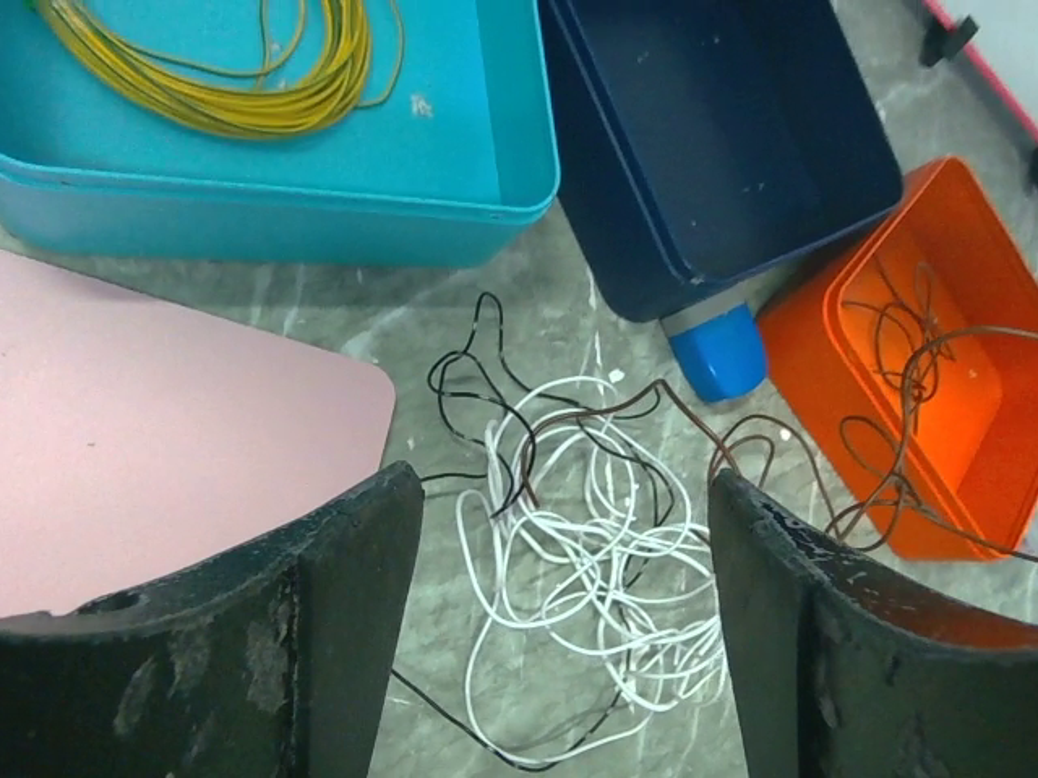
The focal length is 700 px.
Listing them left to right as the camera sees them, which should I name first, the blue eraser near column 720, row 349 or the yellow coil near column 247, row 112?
the yellow coil
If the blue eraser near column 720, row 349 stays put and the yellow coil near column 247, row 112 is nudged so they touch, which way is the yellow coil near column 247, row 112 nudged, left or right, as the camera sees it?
right
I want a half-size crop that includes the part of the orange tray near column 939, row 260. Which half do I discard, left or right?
left
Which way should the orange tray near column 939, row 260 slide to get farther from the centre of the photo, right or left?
right
